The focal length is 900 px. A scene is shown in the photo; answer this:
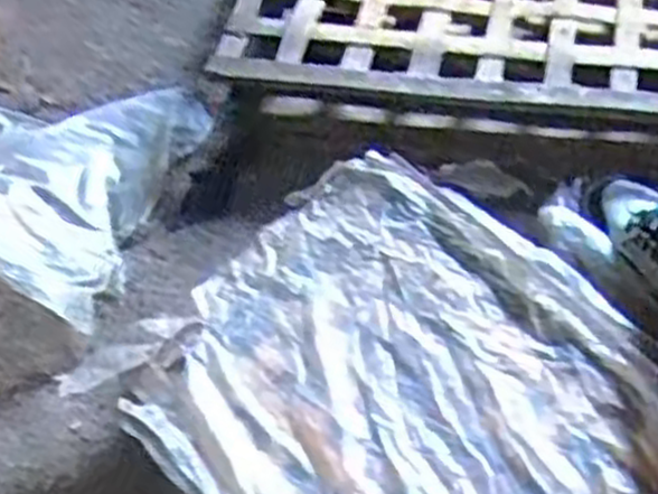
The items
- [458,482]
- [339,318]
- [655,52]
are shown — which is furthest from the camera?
[655,52]

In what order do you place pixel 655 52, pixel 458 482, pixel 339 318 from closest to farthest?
pixel 458 482, pixel 339 318, pixel 655 52

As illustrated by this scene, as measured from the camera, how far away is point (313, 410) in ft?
2.464

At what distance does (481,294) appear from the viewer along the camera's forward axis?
2.600 feet

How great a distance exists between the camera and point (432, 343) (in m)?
0.774

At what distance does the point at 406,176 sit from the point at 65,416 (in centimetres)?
38.0

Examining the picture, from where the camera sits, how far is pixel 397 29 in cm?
95.1

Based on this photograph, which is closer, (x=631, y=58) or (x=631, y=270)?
(x=631, y=270)

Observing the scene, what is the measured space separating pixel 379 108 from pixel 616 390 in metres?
0.370

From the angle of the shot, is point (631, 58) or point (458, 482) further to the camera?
point (631, 58)

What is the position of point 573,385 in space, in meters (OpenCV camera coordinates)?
(0.207, 0.118, 0.736)

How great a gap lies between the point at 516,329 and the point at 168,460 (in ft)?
1.011

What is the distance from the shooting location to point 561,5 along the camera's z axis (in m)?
0.938

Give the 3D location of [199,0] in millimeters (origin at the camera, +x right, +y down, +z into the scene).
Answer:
(-149, -291, 1116)

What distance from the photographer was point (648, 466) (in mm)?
692

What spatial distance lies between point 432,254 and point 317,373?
0.152m

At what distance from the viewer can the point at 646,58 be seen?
88.7 centimetres

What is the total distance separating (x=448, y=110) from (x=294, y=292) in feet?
0.799

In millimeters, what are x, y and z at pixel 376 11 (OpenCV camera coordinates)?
(52, -248, 966)

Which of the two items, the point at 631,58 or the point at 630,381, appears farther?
the point at 631,58

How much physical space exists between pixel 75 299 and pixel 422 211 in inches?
13.19

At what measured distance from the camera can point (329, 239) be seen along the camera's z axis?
0.841 metres

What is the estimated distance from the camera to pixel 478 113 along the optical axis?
2.914 feet
